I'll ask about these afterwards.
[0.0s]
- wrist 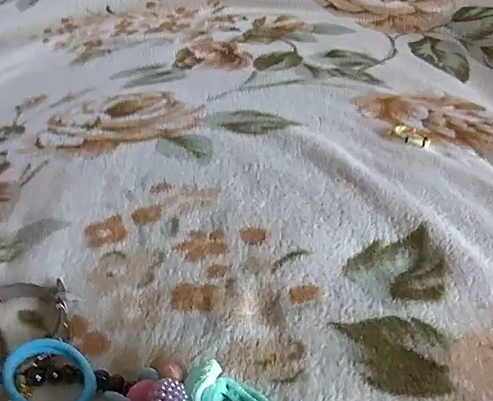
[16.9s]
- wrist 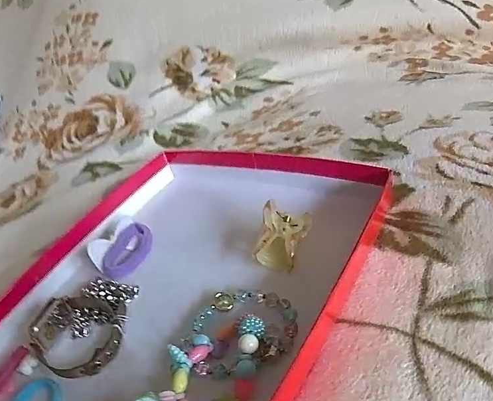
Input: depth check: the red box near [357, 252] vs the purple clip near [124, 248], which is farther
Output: purple clip
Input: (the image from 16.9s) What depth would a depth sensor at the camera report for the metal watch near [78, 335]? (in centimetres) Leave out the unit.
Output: 22.7
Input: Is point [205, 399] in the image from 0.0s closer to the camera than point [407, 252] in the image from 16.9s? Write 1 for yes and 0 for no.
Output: 1
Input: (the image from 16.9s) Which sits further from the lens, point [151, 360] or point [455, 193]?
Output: point [455, 193]
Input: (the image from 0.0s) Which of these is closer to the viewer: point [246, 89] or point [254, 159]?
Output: point [254, 159]
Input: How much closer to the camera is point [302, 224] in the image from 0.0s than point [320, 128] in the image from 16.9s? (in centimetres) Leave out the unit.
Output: 18.9
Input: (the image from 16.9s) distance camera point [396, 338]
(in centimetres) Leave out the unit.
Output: 18.0
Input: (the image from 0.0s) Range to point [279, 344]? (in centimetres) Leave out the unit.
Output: 15.0
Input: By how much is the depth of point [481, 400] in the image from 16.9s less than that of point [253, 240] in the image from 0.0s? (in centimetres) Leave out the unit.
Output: 6.2
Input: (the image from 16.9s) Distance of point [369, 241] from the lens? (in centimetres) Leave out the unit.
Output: 23.3
